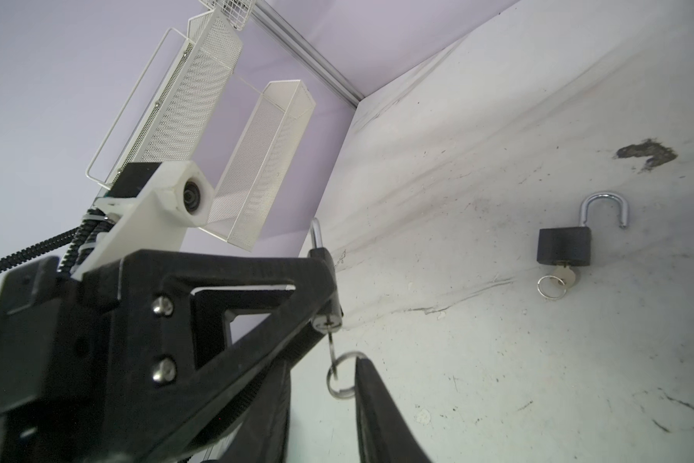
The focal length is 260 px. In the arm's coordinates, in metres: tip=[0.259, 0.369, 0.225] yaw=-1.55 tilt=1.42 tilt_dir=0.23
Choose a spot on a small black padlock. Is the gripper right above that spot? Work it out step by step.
Small black padlock: pixel (564, 245)
Where the gripper would land: (316, 372)
Error right in the image ≈ 0.078 m
Error up in the image ≈ 0.107 m
Image right, in the arm's axes = (cos(yaw), sin(yaw)) = (cos(-1.55), sin(-1.55)) = (0.021, -1.000)
Image up, in the arm's axes = (-sin(yaw), cos(yaw)) = (1.000, 0.021)
Move = error right × image right + error up × image up = 0.078 × (0.021, -1.000) + 0.107 × (1.000, 0.021) = (0.109, -0.076) m
Goal = tip + move = (0.259, 0.369) + (0.109, -0.076) = (0.368, 0.293) m
Distance to move = √(0.109² + (-0.076)²) = 0.133 m
Lined up (within 0.02 m)? 0.133 ≥ 0.02, so no
